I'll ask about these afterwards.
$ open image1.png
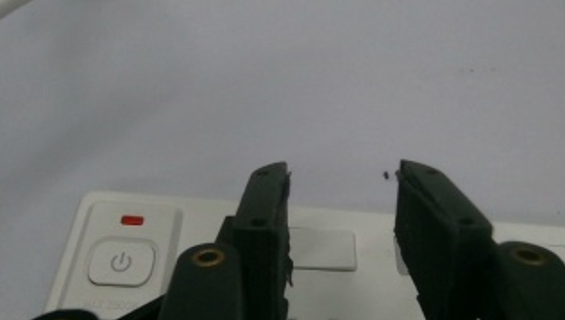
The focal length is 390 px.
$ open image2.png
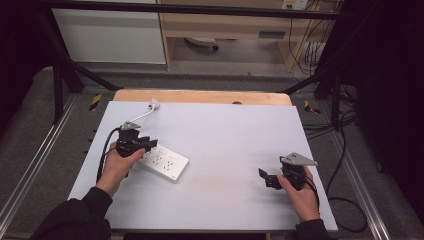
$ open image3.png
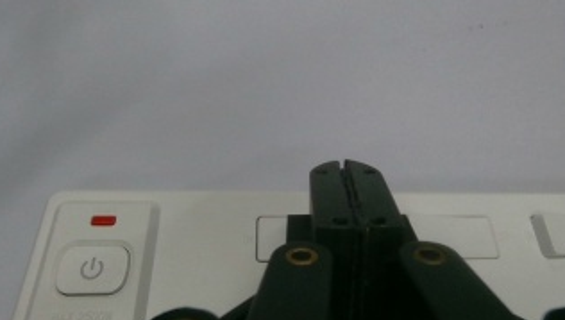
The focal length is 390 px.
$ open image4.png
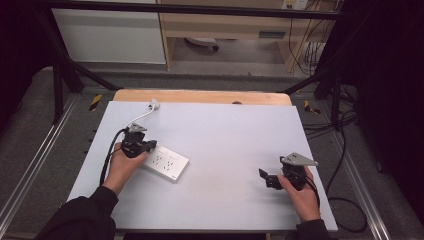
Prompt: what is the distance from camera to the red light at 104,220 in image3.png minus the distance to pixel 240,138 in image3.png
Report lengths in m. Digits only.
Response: -0.048

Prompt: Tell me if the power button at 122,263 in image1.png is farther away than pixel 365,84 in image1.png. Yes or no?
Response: no

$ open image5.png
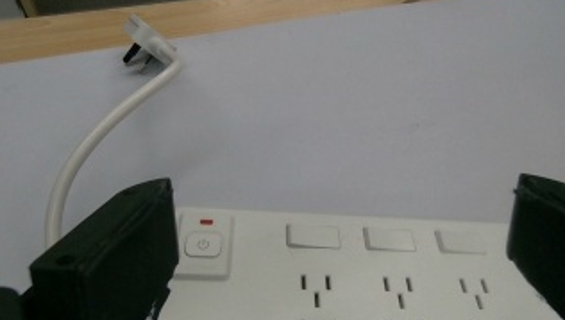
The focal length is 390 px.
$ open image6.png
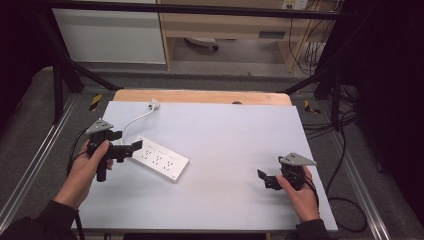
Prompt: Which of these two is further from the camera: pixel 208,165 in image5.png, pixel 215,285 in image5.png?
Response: pixel 208,165 in image5.png

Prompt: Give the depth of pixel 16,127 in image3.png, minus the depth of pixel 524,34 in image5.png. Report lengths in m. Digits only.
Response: -0.298

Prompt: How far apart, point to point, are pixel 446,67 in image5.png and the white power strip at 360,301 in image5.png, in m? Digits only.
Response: 0.285

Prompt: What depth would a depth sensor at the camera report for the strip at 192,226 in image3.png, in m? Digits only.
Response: 0.115

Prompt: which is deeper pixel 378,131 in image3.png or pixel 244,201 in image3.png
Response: pixel 378,131 in image3.png

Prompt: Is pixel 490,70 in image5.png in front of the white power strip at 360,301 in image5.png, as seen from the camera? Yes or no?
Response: no

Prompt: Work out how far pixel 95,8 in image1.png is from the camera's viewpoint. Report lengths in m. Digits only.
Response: 0.214

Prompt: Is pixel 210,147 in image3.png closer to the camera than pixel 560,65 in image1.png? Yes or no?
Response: yes

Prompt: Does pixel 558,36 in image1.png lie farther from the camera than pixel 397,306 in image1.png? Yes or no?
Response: yes

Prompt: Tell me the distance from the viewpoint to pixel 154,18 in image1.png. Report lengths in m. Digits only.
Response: 0.215

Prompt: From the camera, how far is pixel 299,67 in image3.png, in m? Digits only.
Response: 0.182

